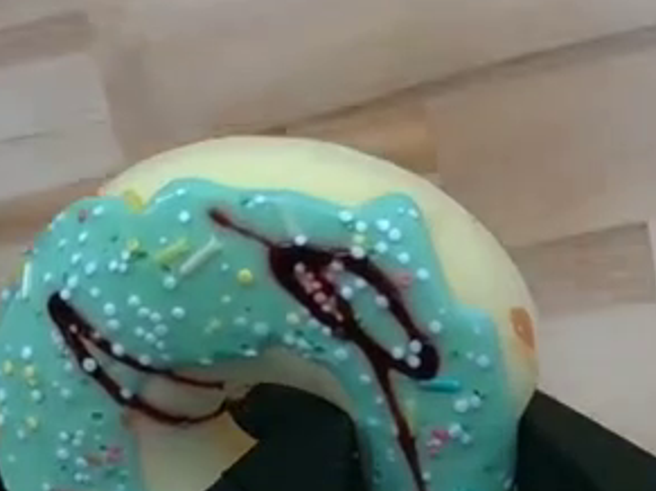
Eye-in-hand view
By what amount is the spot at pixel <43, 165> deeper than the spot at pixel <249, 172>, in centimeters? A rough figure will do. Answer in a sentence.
The spot at pixel <43, 165> is farther from the camera than the spot at pixel <249, 172> by 11 centimeters.

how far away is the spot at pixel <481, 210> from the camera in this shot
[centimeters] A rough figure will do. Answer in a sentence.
The distance from the camera to the spot at pixel <481, 210> is 19 centimeters.

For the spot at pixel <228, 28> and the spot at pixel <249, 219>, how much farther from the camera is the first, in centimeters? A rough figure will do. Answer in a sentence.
From the viewpoint, the spot at pixel <228, 28> is farther than the spot at pixel <249, 219> by approximately 10 centimeters.

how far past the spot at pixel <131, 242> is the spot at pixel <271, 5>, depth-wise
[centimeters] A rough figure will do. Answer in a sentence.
From the camera, the spot at pixel <271, 5> is more distant than the spot at pixel <131, 242> by 10 centimeters.

